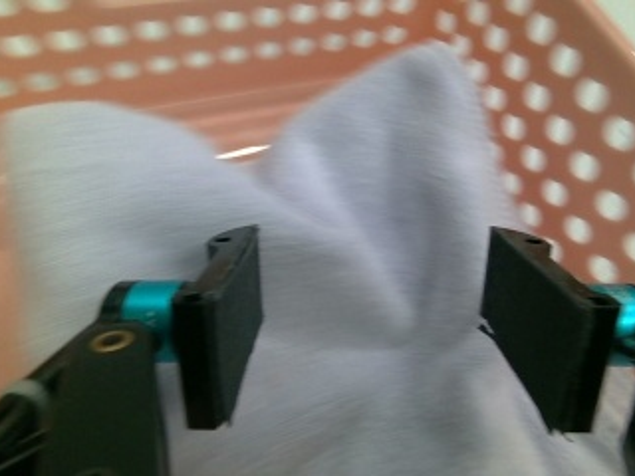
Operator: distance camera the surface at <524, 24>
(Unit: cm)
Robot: 14.9 cm
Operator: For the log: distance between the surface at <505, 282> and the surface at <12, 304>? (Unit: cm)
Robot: 15.7 cm
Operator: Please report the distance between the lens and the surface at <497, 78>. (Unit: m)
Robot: 0.169 m
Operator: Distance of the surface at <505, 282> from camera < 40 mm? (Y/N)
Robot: N
